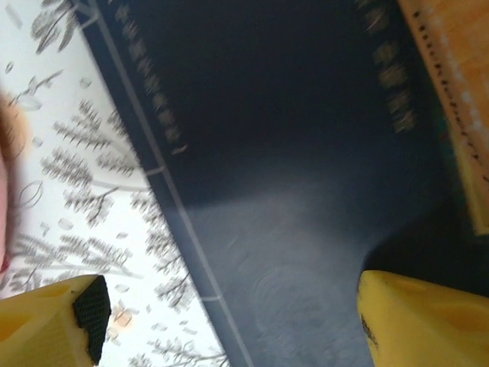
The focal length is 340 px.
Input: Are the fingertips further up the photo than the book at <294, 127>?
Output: no
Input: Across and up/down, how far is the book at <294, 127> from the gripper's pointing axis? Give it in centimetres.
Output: right: 2, then up: 4
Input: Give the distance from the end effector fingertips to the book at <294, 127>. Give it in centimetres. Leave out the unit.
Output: 5
